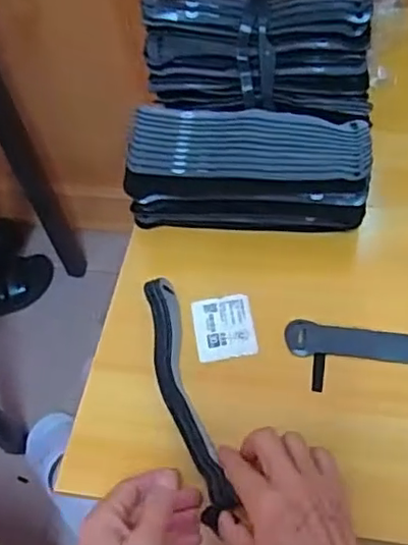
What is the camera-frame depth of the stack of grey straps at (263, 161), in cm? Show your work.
Edge pixels: (125, 166), (371, 177)
Real size across the line of sight ≈ 21.8 cm
Size in the image = √((371 − 125)² + (177 − 166)²) = 246 px
Focal length ≈ 610 px
Depth = focal length × real size / size in the image = 610 × 21.8 / 246 = 54.1 cm
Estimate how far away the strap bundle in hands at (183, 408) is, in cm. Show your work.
Edge pixels: (149, 281), (220, 514)
Real size across the line of sight ≈ 18.6 cm
Size in the image = √((220 − 149)² + (514 − 281)²) = 244 px
Depth = focal length × real size / size in the image = 610 × 18.6 / 244 = 46.5 cm
